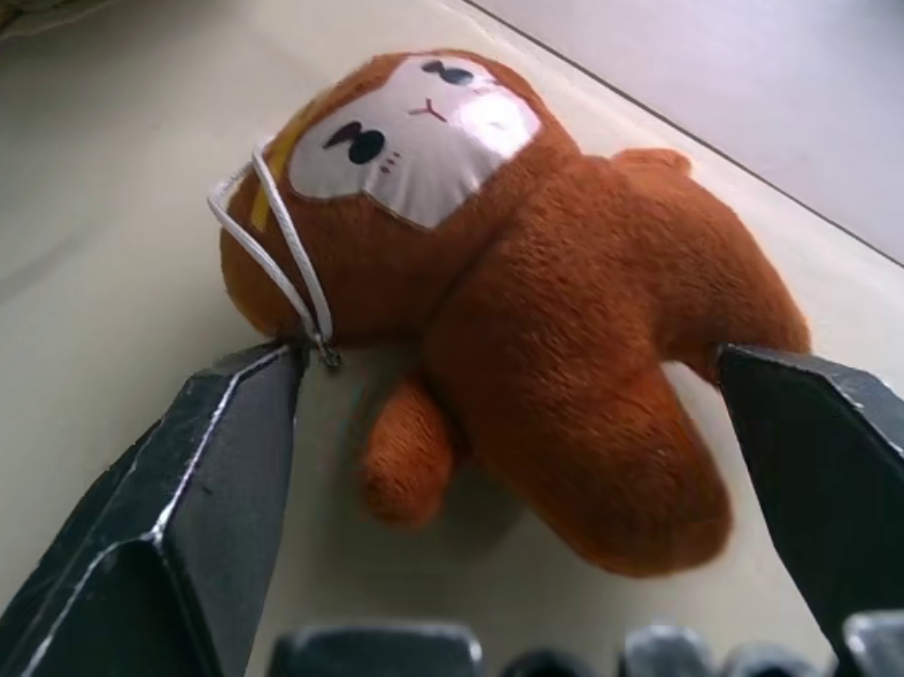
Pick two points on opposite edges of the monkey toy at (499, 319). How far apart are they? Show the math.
Physical size ~ 8.8 cm
Opposite edges: (225, 184), (687, 413)
Apparent size = sqrt((687 - 225)**2 + (413 - 184)**2) = 516 px
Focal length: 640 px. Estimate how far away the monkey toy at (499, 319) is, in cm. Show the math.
Depth = focal length * physical size / apparent size = 640 * 8.8 / 516 = 10.9 cm
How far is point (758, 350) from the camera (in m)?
0.10
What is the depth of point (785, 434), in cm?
8.4
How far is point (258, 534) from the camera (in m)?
0.08
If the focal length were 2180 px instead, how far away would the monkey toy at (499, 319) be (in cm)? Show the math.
Depth = focal length * physical size / apparent size = 2180 * 8.8 / 516 = 37.2 cm
